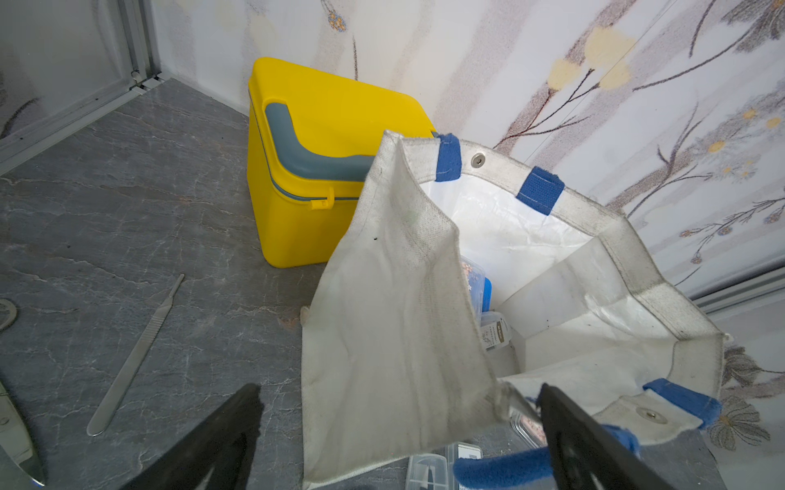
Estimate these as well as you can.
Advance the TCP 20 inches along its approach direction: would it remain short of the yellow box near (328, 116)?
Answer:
No
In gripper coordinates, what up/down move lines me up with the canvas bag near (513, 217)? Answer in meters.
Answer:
It's 0.024 meters down in the gripper's frame.
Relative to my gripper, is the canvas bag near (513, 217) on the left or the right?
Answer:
For the canvas bag near (513, 217), it's right.
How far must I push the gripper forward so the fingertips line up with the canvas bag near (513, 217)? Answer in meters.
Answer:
0.217 meters.
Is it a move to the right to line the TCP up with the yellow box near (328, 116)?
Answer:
No
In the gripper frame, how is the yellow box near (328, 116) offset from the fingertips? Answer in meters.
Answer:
Shift 0.066 meters left, 0.070 meters up and 0.216 meters forward.
